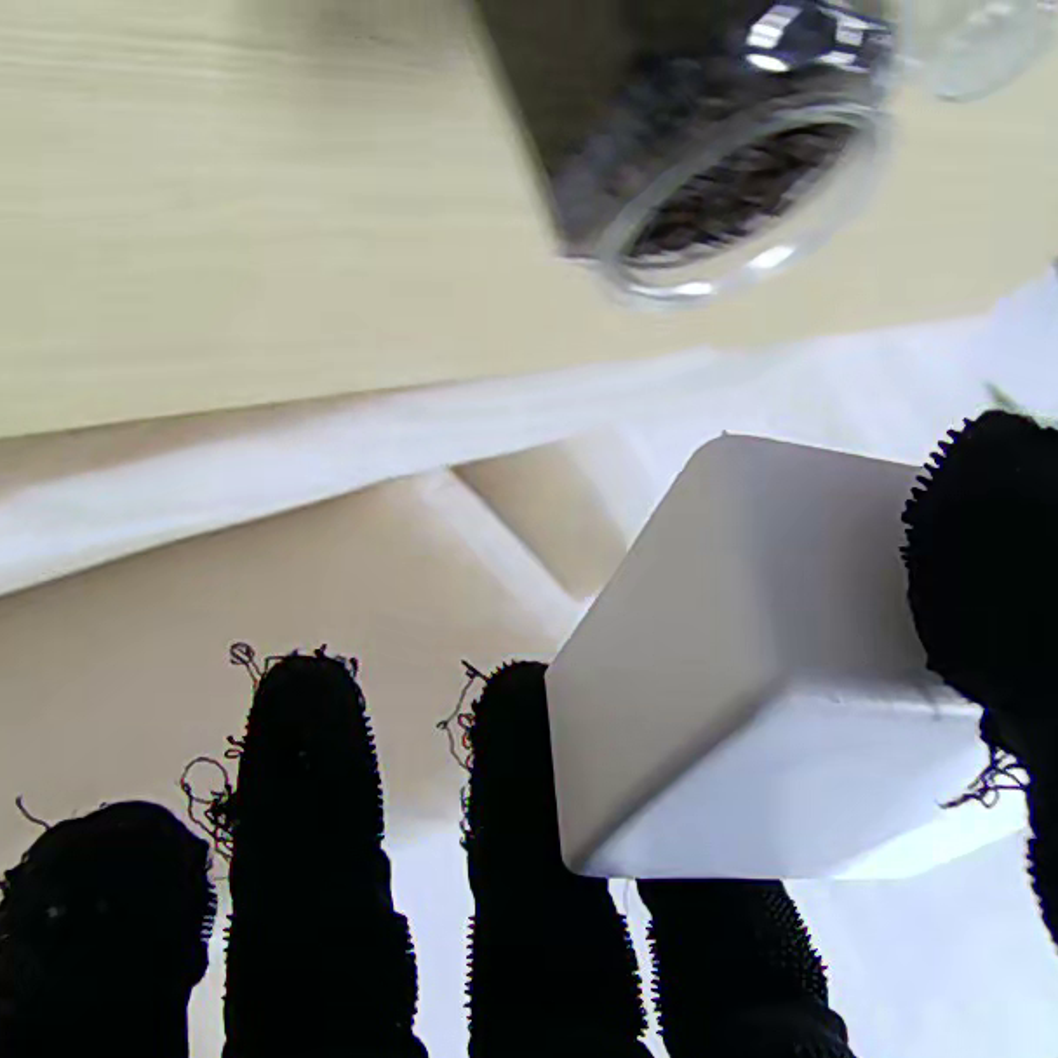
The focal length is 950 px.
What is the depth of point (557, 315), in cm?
62.5
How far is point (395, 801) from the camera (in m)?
0.520
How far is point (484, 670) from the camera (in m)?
0.575
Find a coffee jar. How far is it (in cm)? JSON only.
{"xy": [695, 100], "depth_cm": 25.1}
